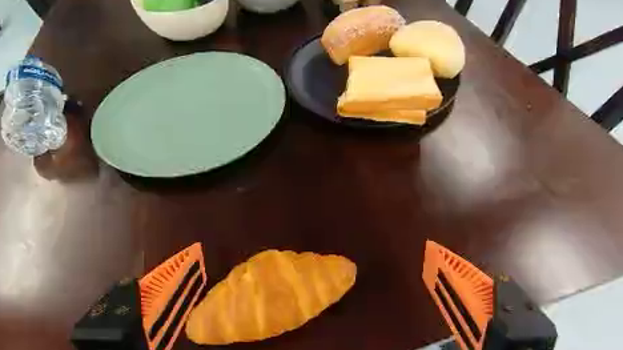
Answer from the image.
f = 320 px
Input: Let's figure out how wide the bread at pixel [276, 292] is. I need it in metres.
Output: about 0.064 m
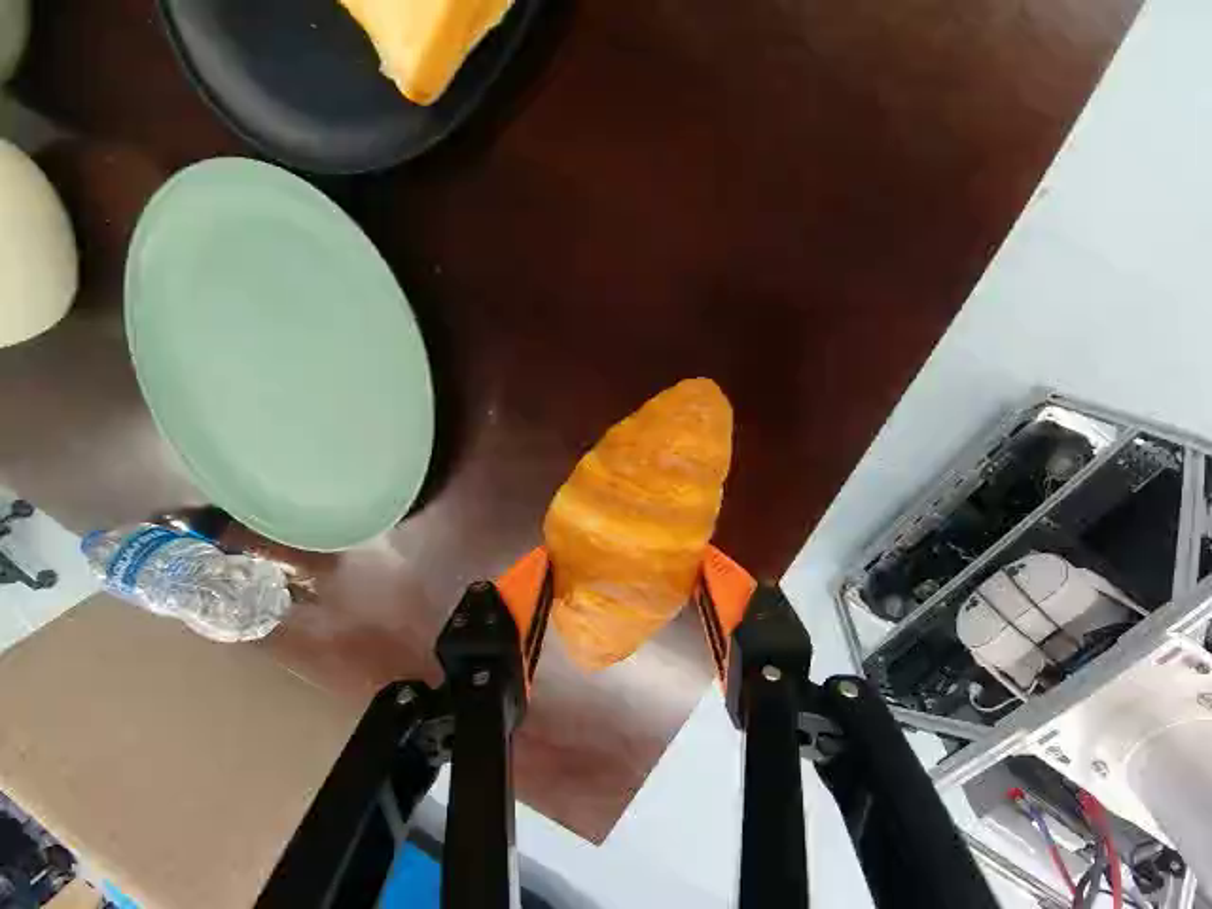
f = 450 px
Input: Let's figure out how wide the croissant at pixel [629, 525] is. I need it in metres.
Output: about 0.059 m
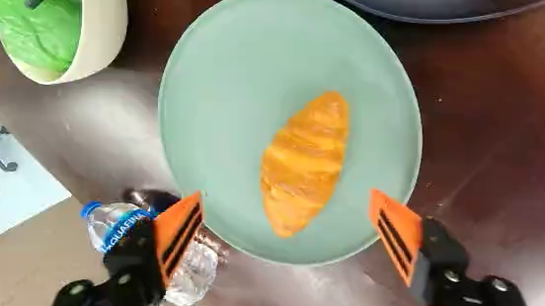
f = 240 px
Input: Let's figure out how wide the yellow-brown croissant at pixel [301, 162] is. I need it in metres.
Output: about 0.063 m
